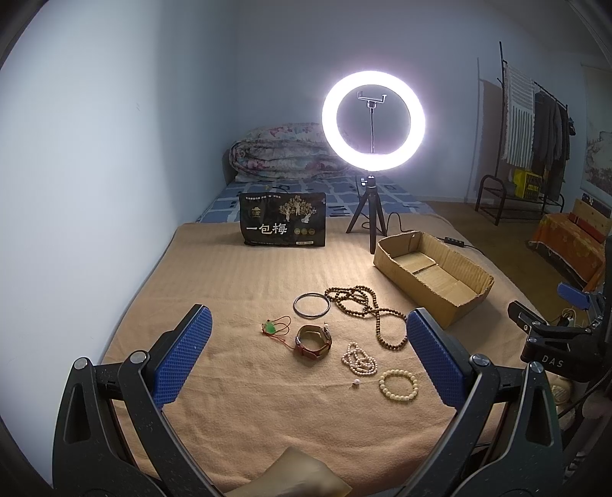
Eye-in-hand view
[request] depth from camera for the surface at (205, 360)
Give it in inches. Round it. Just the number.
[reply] 13
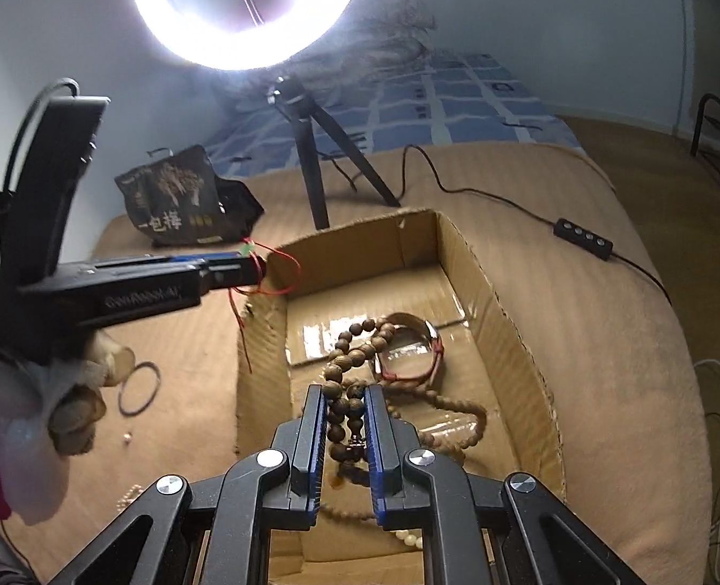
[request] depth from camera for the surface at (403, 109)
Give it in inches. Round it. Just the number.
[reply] 26
